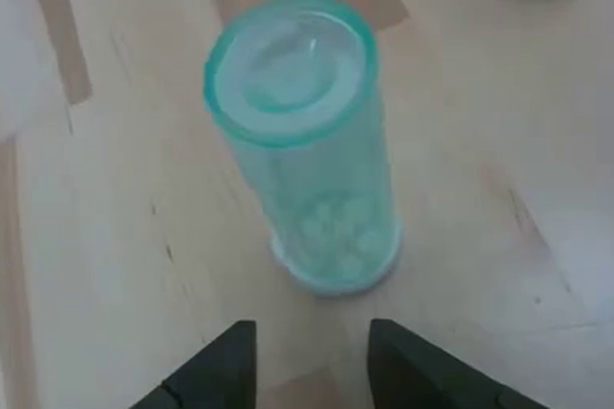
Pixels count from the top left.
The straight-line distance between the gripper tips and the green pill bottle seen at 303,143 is 5.7 cm.
